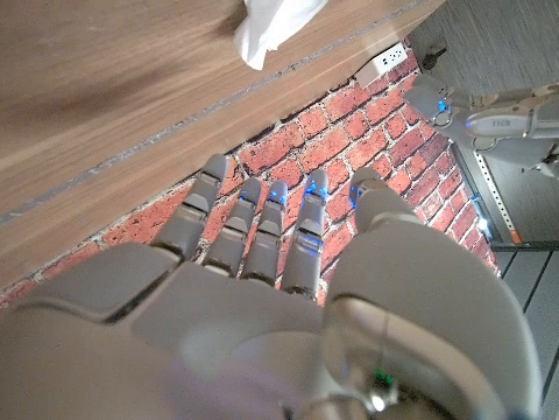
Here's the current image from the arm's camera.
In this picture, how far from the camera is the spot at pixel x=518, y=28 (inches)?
Estimated at 55.3 inches.
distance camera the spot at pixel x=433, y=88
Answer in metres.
0.182 metres.
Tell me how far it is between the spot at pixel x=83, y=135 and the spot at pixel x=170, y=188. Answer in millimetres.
Looks like 335 millimetres.
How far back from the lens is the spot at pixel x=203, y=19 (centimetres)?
It's about 15.7 centimetres away.
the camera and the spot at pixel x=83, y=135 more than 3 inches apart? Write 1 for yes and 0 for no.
1
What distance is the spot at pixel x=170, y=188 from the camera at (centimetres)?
That's 50.8 centimetres.
